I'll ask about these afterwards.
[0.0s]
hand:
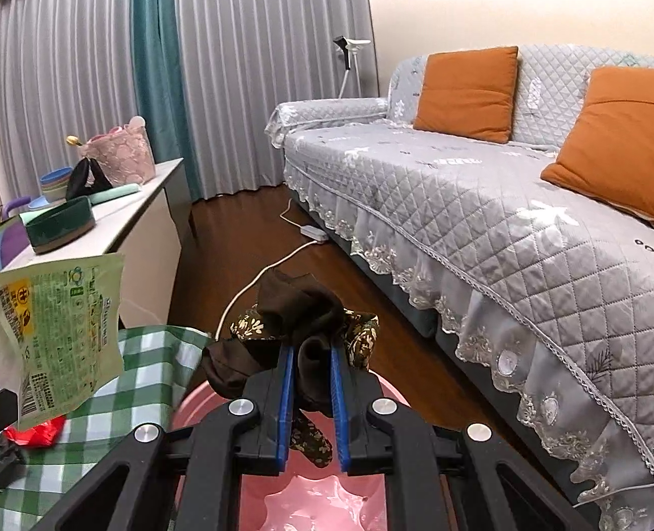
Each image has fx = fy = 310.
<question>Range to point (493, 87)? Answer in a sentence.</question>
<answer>From where the picture was taken, point (493, 87) is about 87.0 centimeters away.</answer>
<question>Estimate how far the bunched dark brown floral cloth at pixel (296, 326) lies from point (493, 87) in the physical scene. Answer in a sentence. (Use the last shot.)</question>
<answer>The distance from point (493, 87) to the bunched dark brown floral cloth at pixel (296, 326) is 118.8 centimeters.</answer>
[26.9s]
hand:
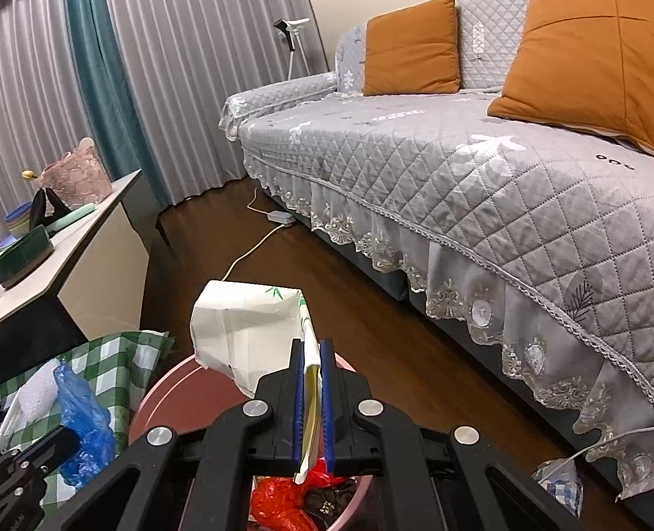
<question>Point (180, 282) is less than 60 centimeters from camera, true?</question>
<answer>no</answer>
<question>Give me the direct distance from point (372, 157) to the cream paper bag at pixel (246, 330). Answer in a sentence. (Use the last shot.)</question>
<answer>The straight-line distance between point (372, 157) and the cream paper bag at pixel (246, 330) is 40.1 centimeters.</answer>
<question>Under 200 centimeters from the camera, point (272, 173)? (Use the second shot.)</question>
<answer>yes</answer>
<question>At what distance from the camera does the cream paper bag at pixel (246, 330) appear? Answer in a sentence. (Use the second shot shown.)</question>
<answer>The range from the camera to the cream paper bag at pixel (246, 330) is 18.4 centimeters.</answer>
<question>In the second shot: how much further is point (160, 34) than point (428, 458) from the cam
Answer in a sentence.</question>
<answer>From the camera, point (160, 34) is more distant than point (428, 458) by 135.1 centimeters.</answer>
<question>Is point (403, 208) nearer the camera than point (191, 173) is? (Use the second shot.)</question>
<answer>yes</answer>
